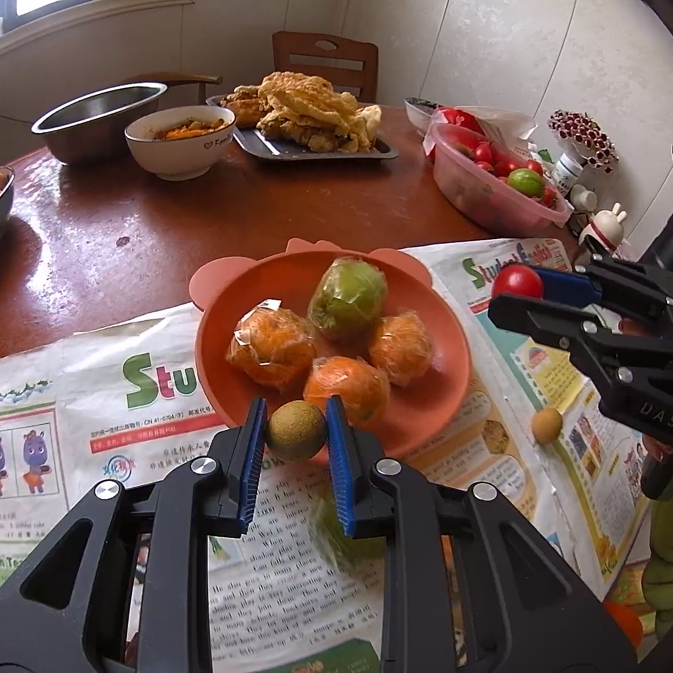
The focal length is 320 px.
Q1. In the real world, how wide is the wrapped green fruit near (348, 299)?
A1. 41 mm

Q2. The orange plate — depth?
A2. 185 mm

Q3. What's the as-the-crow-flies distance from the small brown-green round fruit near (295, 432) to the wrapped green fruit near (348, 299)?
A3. 85 mm

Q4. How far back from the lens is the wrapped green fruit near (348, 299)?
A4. 167 mm

